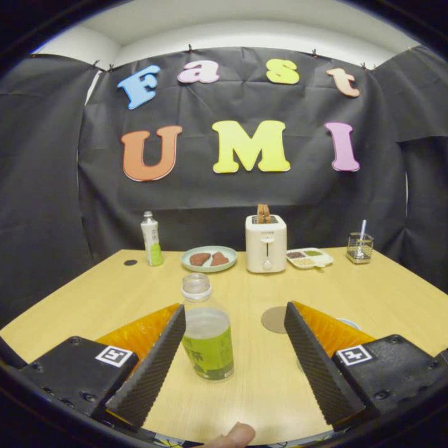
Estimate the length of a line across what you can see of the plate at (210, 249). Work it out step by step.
Real size ≈ 19.7 cm
Edge pixels: (181, 259), (236, 259)
Size in pixels = 236 − 181 = 55 px
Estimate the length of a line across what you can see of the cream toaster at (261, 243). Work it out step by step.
Real size ≈ 11.7 cm
Edge pixels: (246, 244), (286, 243)
Size in pixels = √((286 − 246)² + (244 − 243)²) = 40 px
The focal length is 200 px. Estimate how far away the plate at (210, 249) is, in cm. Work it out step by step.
Distance = focal length × real size ÷ size in pixels = 200 × 19.7 ÷ 55 = 71.6 cm
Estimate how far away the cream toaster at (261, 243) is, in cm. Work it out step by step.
Distance = focal length × real size ÷ size in pixels = 200 × 11.7 ÷ 40 = 58.5 cm
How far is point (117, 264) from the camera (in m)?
0.645
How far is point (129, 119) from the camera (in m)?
0.775
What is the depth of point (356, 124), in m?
0.792
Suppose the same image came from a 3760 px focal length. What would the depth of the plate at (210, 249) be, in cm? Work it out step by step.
Distance = focal length × real size ÷ size in pixels = 3760 × 19.7 ÷ 55 = 1346.8 cm
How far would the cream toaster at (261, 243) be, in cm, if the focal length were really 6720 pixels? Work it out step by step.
Distance = focal length × real size ÷ size in pixels = 6720 × 11.7 ÷ 40 = 1965.6 cm
